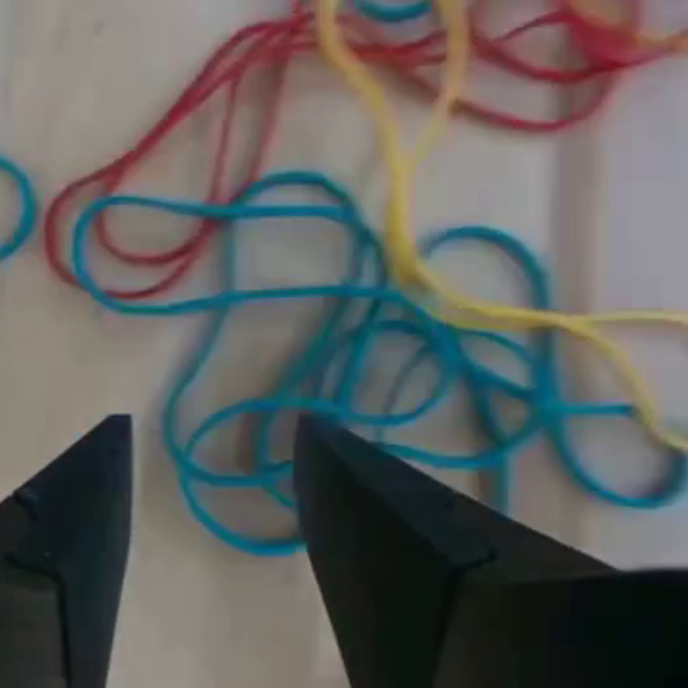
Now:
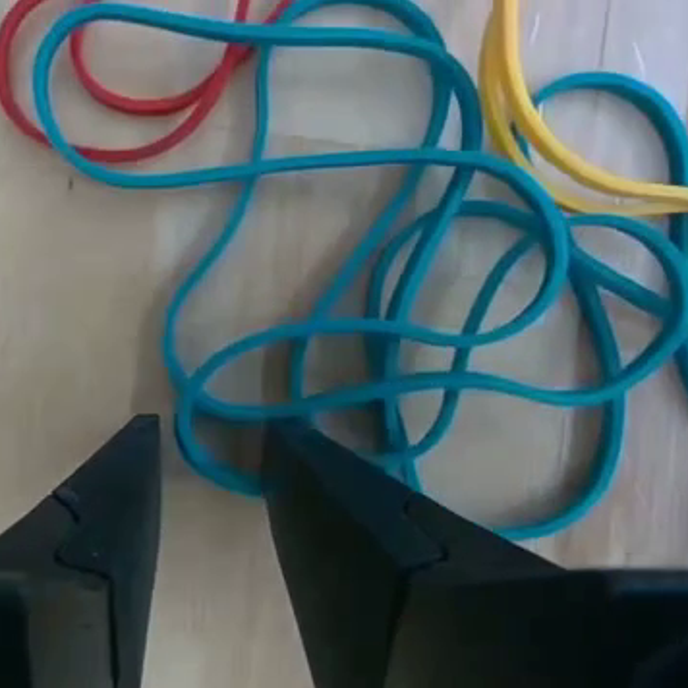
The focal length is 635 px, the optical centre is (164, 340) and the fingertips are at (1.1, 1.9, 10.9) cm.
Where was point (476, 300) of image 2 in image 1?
[390, 392]
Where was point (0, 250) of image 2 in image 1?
[47, 361]
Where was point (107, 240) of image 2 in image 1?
[122, 353]
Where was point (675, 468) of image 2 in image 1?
[557, 517]
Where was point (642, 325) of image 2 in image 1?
[518, 410]
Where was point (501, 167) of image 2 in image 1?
[403, 297]
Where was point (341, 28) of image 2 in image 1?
[284, 206]
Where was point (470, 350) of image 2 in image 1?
[389, 428]
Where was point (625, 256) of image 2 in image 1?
[499, 359]
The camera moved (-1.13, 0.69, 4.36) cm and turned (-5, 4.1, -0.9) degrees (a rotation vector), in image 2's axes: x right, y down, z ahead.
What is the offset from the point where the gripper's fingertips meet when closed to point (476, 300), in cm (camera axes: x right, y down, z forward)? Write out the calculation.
Same point in image 1: (390, 392)
Lens distortion: small
Corrected for the turn = (390, 392) rotated by (5, -4.1, 0.9) degrees = (339, 339)
Shift in x = 339 − 476 = -137 px
Pixels from centre = 339 − 164 = 175 px
Depth = (focal length × move right − pixels from centre × move ahead) ÷ shift = (635 × (-1.13) − 175 × 4.36) ÷ (-137) = (-717.55 − 763) ÷ (-137) = -1480.55 ÷ (-137) = 10.8 cm
Right of the camera = (x − centre x) × depth ÷ focal length = (476 − 164) × 10.8 ÷ 635 = 5.3 cm
Down from the camera = (y − centre y) × depth ÷ focal length = (300 − 340) × 10.8 ÷ 635 = -0.7 cm
Offset = (right, down, depth) − fingertips = (5.3, -0.7, 10.8) − (1.1, 1.9, 10.9) = (4.2, -2.6, -0.1) cm
If I closed now, would that point be between the fingertips? no
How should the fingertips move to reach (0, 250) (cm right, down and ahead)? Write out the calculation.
Same point in image 1: (47, 361)
Lens distortion: small
Corrected for the turn = (47, 361) rotated by (5, -4.1, 0.9) degrees = (-1, 303)
Shift in y = 303 − 250 = 53 px
Pixels from centre = 303 − 340 = -37 px
Depth = (focal length × move down − pixels from centre × move ahead) ÷ shift = (635 × 0.69 − (-37) × 4.36) ÷ 53 = (438.15 − (-161.32)) ÷ 53 = 599.47 ÷ 53 = 11.3 cm
Right of the camera = (x − centre x) × depth ÷ focal length = (0 − 164) × 11.3 ÷ 635 = -2.9 cm
Down from the camera = (y − centre y) × depth ÷ focal length = (250 − 340) × 11.3 ÷ 635 = -1.6 cm
Offset = (right, down, depth) − fingertips = (-2.9, -1.6, 11.3) − (1.1, 1.9, 10.9) = (-4.0, -3.5, 0.4) cm
If I closed now, would that point be between the fingertips? no
